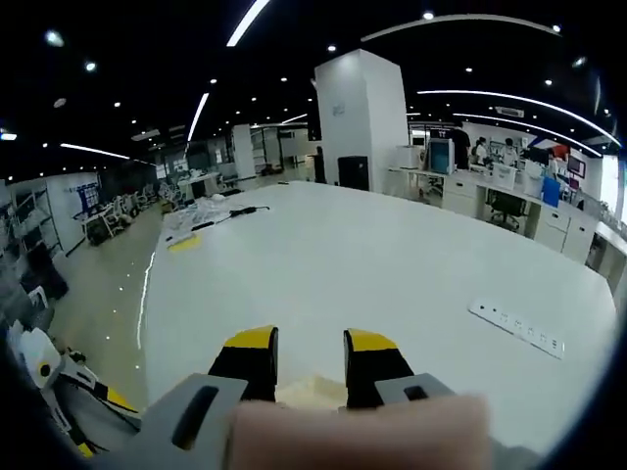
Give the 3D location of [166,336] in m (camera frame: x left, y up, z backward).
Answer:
(0.298, -0.201, -0.313)

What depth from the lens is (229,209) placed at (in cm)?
113.1

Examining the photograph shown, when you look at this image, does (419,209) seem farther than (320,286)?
Yes

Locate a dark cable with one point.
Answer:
(245,211)

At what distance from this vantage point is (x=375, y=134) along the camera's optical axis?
2486mm

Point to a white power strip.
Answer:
[514, 326]

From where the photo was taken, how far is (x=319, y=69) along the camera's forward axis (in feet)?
8.41

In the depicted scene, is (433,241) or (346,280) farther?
(433,241)

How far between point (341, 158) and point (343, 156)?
1.160 ft

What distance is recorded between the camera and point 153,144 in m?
4.54

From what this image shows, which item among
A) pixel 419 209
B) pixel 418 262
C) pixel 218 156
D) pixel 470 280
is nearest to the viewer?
pixel 470 280

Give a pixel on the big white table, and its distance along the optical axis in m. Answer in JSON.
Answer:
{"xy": [323, 264], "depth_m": 0.535}

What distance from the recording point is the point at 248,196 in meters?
1.42

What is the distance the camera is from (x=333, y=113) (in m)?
2.79

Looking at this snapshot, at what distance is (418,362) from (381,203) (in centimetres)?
85.5

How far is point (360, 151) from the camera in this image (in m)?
2.69

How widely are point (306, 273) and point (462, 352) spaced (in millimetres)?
392

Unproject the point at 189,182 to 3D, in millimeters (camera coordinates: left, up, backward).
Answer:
(3130, 1436, -4550)

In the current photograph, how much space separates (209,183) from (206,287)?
207.28 inches

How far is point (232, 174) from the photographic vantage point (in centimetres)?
579.1
